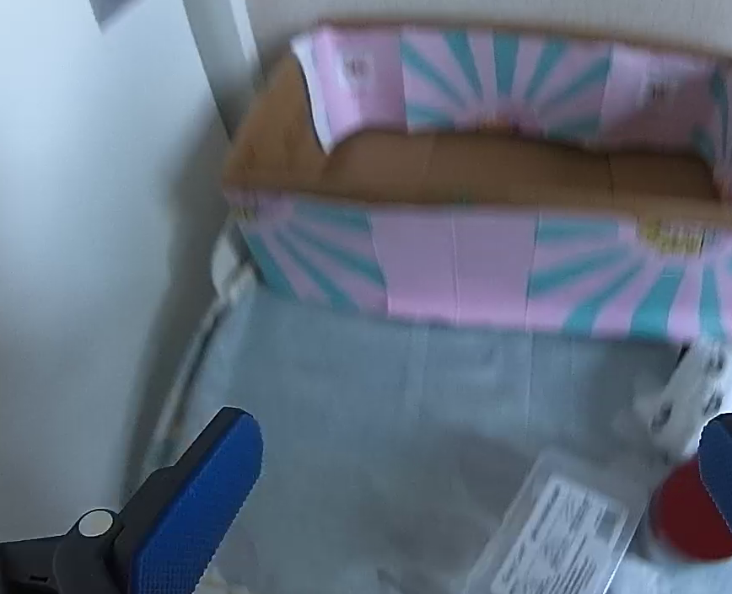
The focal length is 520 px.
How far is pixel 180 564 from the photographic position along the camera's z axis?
0.079 metres

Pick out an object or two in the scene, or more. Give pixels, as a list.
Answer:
- black-and-white sock [694,393]
- red round tin [690,511]
- open cardboard box [525,275]
- clear plastic case [555,553]

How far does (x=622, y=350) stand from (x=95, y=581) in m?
0.328

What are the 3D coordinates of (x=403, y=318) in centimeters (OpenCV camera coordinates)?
(2.7, 1.6, 37.1)

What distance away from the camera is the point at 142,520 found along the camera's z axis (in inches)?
3.05

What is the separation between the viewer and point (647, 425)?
0.894 feet

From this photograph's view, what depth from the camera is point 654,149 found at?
0.406 meters

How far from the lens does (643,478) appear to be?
251 mm

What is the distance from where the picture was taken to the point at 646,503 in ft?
0.789

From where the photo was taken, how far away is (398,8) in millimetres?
411

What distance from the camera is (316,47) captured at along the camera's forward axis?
0.419 metres

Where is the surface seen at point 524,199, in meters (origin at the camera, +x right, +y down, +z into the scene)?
(0.083, -0.053, 0.265)
